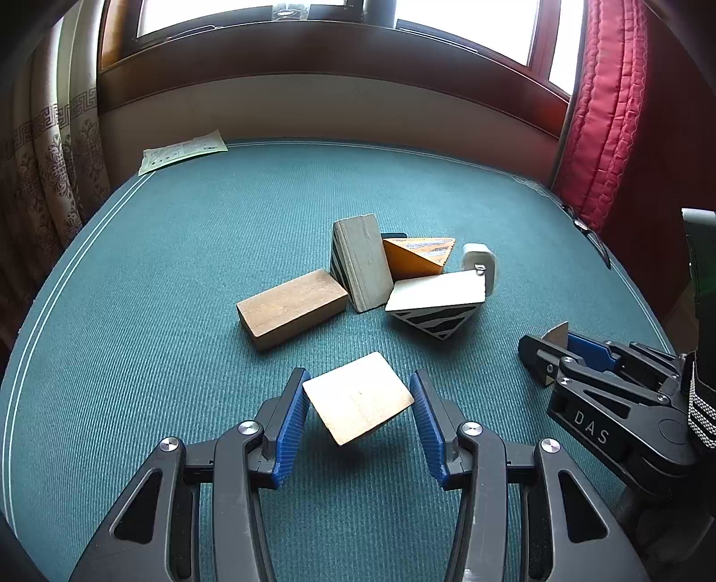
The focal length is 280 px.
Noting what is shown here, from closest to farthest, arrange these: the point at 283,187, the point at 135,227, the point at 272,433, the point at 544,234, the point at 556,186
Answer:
the point at 272,433, the point at 135,227, the point at 283,187, the point at 544,234, the point at 556,186

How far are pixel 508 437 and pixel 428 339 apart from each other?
0.08 metres

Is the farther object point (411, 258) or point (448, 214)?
point (448, 214)

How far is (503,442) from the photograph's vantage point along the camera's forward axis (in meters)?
0.07

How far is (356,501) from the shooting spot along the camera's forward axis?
0.321 ft

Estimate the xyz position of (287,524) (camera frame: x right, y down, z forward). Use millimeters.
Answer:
(-30, 94, 86)

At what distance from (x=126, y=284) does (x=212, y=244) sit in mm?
79

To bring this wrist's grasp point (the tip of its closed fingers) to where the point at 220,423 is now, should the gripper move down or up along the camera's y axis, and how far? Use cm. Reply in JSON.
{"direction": "down", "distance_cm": 2.3}

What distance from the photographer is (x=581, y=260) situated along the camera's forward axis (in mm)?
278

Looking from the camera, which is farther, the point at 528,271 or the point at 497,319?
the point at 528,271

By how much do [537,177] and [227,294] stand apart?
2.290 feet

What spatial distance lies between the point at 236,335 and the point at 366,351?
0.245 ft

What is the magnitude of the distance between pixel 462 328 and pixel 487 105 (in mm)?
521

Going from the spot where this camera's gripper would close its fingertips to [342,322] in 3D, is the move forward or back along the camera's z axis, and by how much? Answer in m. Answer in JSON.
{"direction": "forward", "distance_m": 0.033}

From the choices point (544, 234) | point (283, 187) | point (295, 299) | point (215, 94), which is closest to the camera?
point (295, 299)

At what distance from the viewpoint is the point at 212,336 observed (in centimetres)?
14.2

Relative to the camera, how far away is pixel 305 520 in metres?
0.09

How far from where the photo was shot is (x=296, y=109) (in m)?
0.39

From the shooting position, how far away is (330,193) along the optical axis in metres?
0.27

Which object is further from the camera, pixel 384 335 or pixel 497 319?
pixel 497 319

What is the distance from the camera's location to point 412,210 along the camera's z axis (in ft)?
0.88

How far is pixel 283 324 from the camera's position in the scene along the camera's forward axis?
0.14m

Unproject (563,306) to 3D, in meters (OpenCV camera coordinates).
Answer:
(0.192, 0.003, 0.207)

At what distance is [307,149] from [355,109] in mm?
149

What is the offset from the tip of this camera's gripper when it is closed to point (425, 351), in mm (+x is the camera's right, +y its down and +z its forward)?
(40, -6, 27)

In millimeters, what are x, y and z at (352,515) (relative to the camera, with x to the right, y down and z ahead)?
(-2, 91, 93)

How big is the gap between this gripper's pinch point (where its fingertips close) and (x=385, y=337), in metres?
0.04
